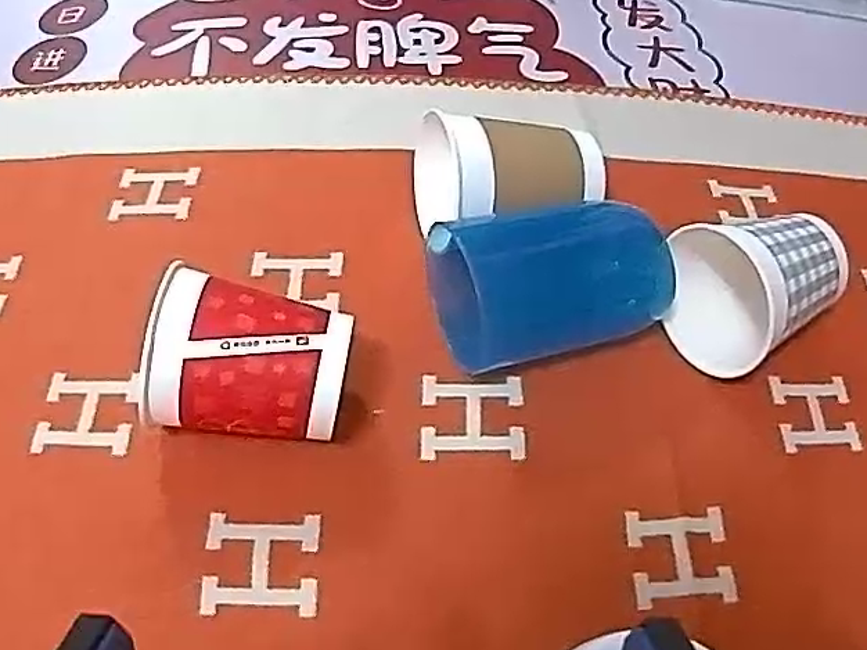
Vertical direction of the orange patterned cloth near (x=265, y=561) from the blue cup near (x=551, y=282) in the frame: down
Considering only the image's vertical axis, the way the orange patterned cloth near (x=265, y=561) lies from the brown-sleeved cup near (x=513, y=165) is down.
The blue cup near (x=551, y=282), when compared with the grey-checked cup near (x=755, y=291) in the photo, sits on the left.
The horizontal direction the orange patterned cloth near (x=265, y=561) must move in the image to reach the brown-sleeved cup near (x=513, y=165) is right.
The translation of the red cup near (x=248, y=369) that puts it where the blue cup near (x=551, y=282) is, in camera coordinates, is 0.125 metres to the right, 0.039 metres up and 0.033 metres forward.
